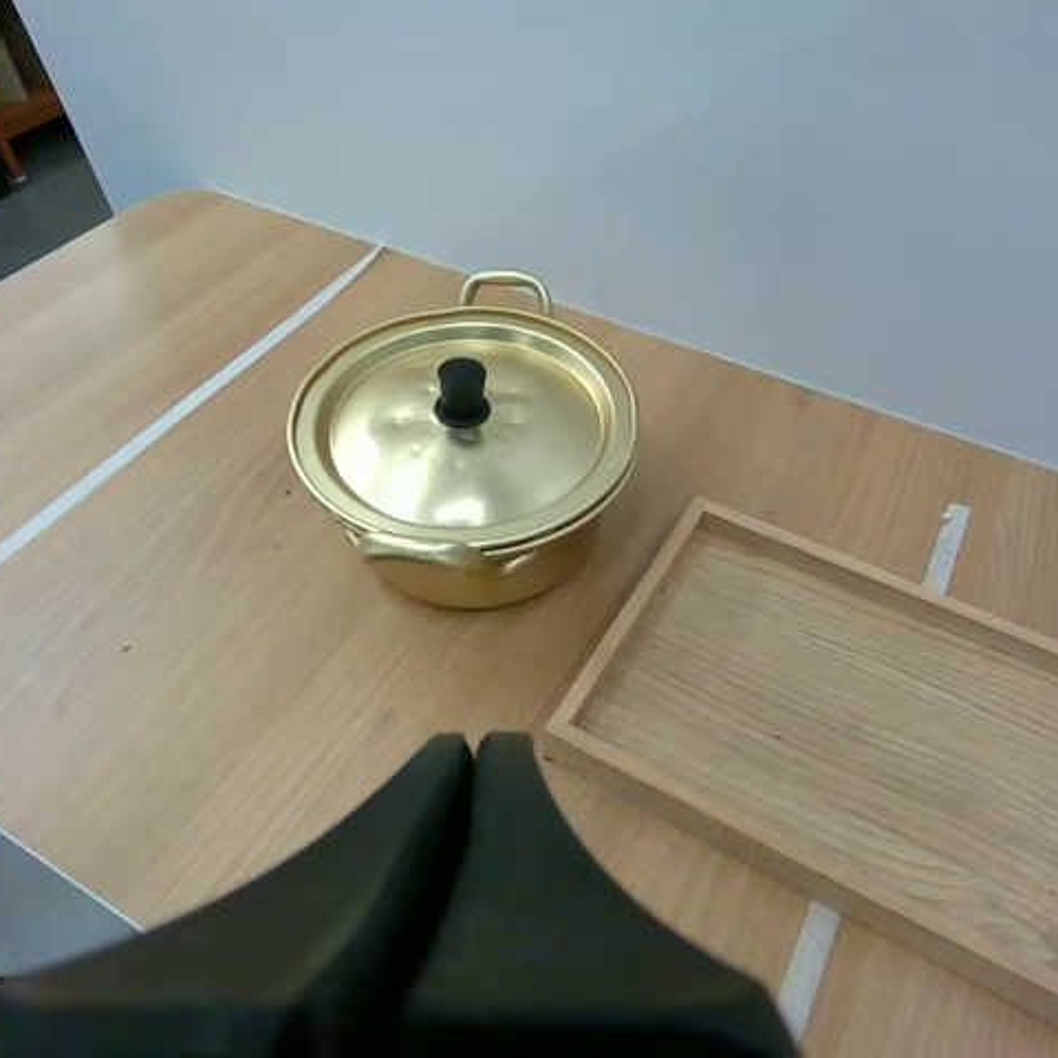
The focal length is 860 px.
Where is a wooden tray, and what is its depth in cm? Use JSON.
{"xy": [977, 787], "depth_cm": 36.6}
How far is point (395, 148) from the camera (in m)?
0.586
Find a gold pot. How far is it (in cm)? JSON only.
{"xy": [463, 435], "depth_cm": 40.5}
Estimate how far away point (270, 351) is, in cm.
57.1
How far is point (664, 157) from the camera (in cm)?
49.4
